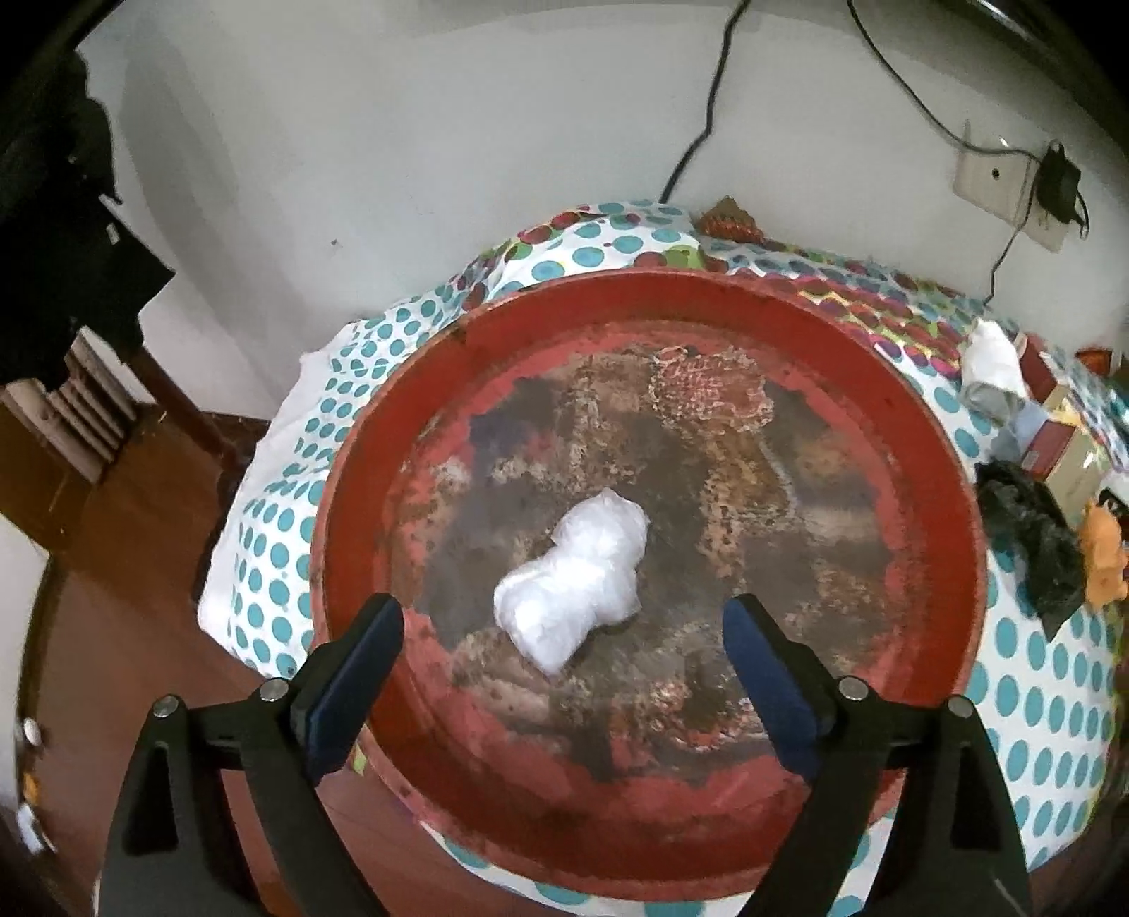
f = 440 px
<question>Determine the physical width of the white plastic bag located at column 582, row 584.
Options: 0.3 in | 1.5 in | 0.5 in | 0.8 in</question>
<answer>1.5 in</answer>
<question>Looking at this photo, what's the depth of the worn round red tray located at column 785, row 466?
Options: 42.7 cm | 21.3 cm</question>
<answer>21.3 cm</answer>
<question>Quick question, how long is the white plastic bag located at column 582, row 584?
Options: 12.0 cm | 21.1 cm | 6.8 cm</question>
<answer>6.8 cm</answer>
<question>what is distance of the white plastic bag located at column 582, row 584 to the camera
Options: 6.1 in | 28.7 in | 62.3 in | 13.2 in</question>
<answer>6.1 in</answer>
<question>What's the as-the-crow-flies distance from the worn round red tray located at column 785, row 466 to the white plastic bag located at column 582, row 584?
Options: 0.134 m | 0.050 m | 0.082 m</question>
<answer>0.134 m</answer>
